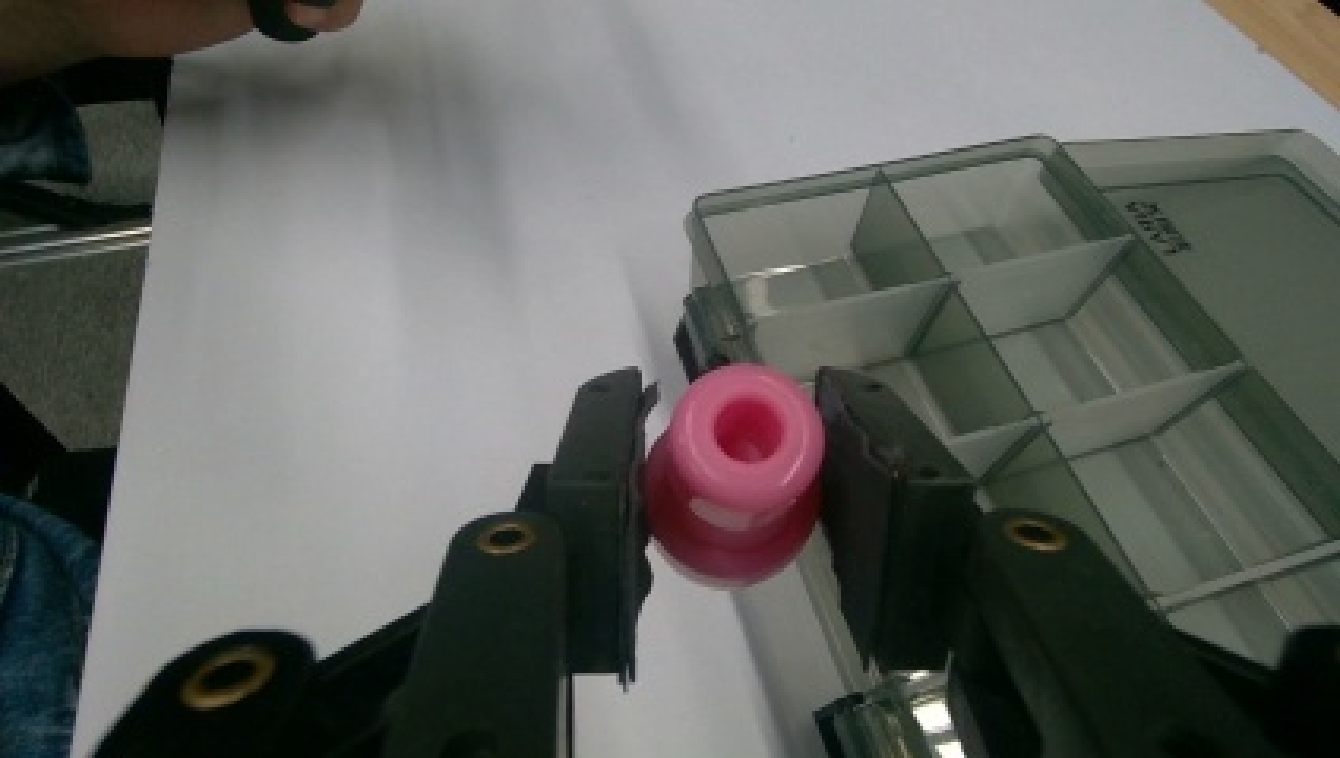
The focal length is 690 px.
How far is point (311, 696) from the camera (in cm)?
5.6
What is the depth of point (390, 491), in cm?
20.2
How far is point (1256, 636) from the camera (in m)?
0.185
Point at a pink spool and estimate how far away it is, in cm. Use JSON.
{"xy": [734, 472], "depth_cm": 8.3}
